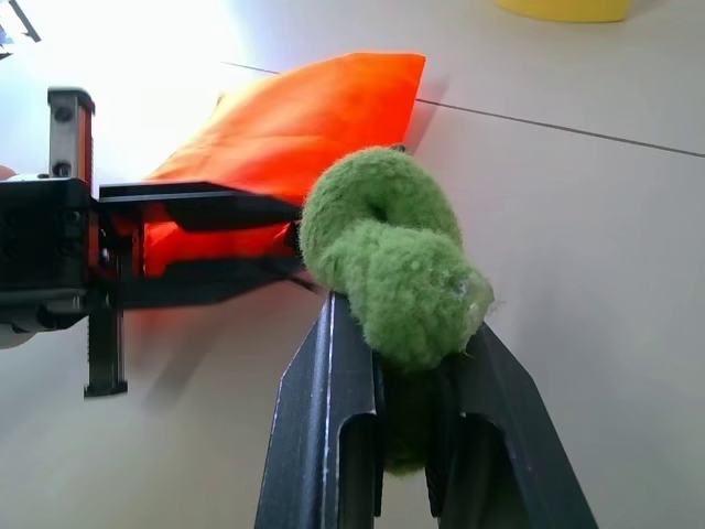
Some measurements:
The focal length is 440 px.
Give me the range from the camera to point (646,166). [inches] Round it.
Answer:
8 in
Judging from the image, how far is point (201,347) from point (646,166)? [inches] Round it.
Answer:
9 in
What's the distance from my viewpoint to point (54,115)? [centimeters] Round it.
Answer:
16 cm
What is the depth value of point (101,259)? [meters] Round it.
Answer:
0.16 m
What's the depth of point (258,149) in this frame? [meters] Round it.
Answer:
0.24 m
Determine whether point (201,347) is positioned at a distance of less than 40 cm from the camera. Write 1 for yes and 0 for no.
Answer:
1
